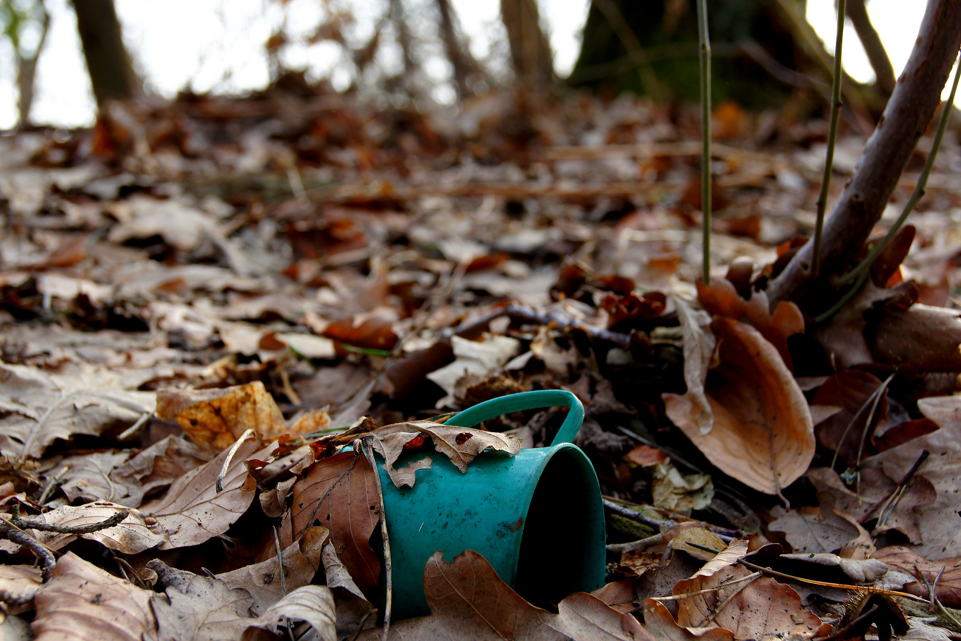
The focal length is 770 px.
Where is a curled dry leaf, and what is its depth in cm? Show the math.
Location: (751, 412)
Edges: (716, 320), (779, 491)
Size in pixels = sqrt((779 - 716)^2 + (491 - 320)^2) = 182 px
Actual size: about 9.0 cm
Distance = focal length * actual size / size in pixels = 770 * 9.0 / 182 = 38.1 cm
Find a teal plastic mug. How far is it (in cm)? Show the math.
Location: (502, 511)
Edges: (390, 542), (598, 486)
Size in pixels = sqrt((598 - 390)^2 + (542 - 486)^2) = 215 px
Actual size: about 8.4 cm
Distance = focal length * actual size / size in pixels = 770 * 8.4 / 215 = 30.1 cm
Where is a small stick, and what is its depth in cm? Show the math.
Location: (67, 527)
Edges: (10, 523), (126, 517)
Size in pixels = sqrt((126 - 10)^2 + (523 - 517)^2) = 116 px
Actual size: about 4.2 cm
Distance = focal length * actual size / size in pixels = 770 * 4.2 / 116 = 27.9 cm
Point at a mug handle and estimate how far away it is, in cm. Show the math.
Location: (527, 403)
Edges: (447, 419), (584, 411)
Size in pixels = sqrt((584 - 447)^2 + (419 - 411)^2) = 137 px
Actual size: about 5.8 cm
Distance = focal length * actual size / size in pixels = 770 * 5.8 / 137 = 32.6 cm
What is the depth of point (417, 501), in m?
0.298
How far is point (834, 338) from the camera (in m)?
0.407
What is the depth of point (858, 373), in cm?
38.8
